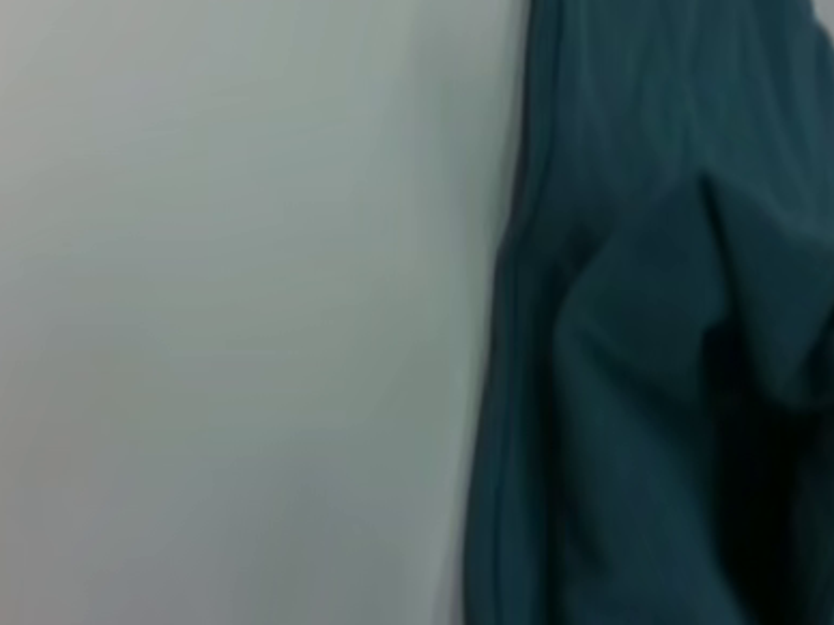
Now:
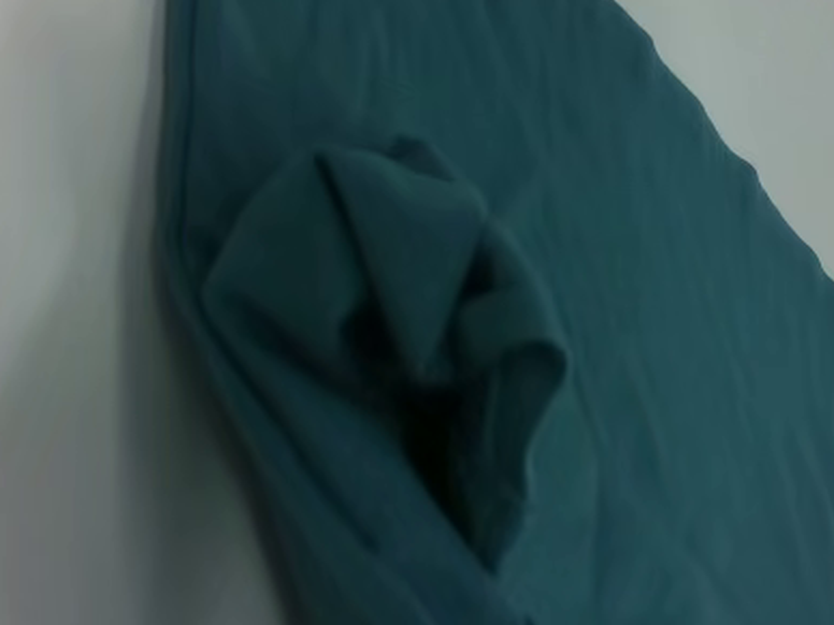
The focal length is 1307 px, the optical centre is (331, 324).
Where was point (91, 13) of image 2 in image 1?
[473, 55]
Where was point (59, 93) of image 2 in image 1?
[449, 117]
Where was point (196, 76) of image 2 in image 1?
[553, 120]
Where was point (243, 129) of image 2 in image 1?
[589, 173]
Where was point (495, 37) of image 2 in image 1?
[784, 135]
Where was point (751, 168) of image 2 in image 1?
out of view
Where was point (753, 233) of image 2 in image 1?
out of view
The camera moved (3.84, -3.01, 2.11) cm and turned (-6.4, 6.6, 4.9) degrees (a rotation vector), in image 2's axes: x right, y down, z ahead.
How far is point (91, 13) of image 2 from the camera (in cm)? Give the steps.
In image 1: (473, 55)
Lens distortion: small
Corrected for the turn = (473, 55) rotated by (6.4, -6.6, -4.9) degrees = (294, -105)
Shift in x = 294 - 91 = 203 px
Pixels from centre = 294 - 331 = -37 px
Depth = (focal length * move right - pixels from centre * move ahead) / shift = (1307 * 3.84 - (-37) * 2.11) / 203 = (5018.88 - (-78.07)) / 203 = 5096.95 / 203 = 25.1 cm
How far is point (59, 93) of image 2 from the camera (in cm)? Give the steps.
In image 1: (449, 117)
Lens distortion: small
Corrected for the turn = (449, 117) rotated by (6.4, -6.6, -4.9) degrees = (274, -38)
Shift in x = 274 - 59 = 215 px
Pixels from centre = 274 - 331 = -57 px
Depth = (focal length * move right - pixels from centre * move ahead) / shift = (1307 * 3.84 - (-57) * 2.11) / 215 = (5018.88 - (-120.27)) / 215 = 5139.15 / 215 = 23.9 cm
